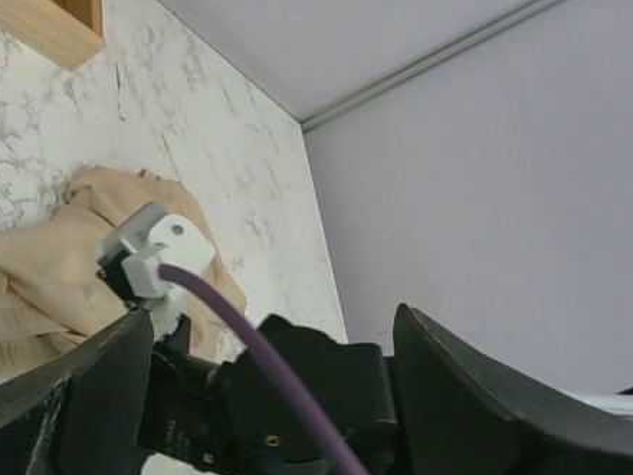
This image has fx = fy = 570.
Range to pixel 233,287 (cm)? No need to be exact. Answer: 72 cm
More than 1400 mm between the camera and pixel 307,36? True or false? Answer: False
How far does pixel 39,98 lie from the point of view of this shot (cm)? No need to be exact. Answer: 55 cm
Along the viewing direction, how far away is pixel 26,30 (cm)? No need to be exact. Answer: 54 cm
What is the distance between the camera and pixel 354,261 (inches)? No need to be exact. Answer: 43 in
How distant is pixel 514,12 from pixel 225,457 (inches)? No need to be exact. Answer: 40 in
